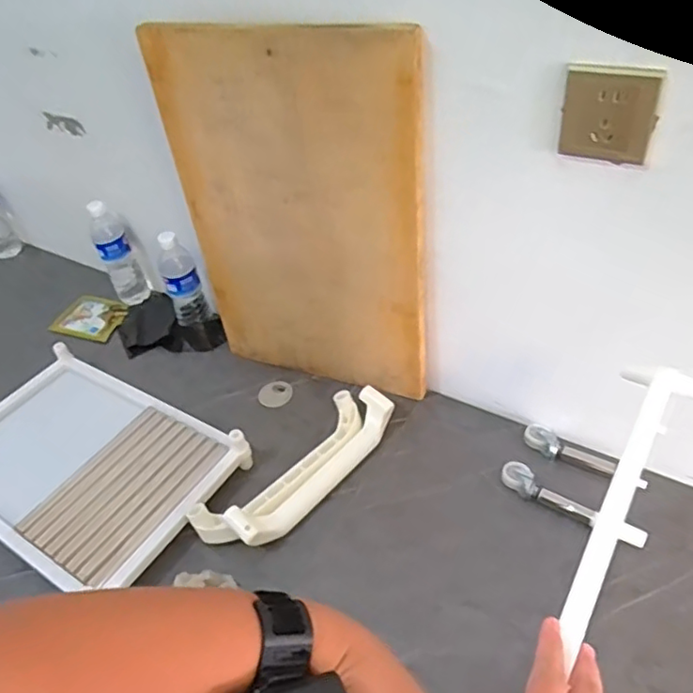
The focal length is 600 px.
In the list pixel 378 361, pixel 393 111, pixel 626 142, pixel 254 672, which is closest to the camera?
pixel 254 672

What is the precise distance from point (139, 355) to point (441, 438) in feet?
1.874

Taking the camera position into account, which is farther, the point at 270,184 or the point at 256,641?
the point at 270,184

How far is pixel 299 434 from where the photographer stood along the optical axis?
94.5 centimetres

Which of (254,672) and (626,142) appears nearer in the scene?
(254,672)

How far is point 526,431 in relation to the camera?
875mm

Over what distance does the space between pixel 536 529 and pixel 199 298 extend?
675 mm

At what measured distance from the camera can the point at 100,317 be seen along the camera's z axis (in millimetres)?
1215

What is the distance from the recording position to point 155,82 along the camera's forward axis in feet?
2.572

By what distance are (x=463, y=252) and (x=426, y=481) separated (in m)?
0.379

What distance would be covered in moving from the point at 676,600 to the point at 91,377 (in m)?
0.941

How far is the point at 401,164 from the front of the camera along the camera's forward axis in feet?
2.368

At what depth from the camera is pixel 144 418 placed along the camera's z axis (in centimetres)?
92.4

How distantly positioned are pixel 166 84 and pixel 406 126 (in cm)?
32.4

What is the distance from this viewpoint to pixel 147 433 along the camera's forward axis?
0.902 meters

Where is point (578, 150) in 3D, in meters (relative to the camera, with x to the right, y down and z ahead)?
(0.235, -0.198, 0.610)

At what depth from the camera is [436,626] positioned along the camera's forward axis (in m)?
0.732

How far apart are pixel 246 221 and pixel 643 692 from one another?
29.88 inches

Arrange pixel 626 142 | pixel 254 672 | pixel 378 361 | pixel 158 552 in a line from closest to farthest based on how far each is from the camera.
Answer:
1. pixel 254 672
2. pixel 626 142
3. pixel 158 552
4. pixel 378 361

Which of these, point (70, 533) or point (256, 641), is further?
point (70, 533)

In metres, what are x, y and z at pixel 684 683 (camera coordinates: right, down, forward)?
(0.367, 0.365, 0.656)

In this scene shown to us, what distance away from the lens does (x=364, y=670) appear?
390mm

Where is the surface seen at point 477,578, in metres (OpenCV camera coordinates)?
(0.165, 0.294, 0.763)
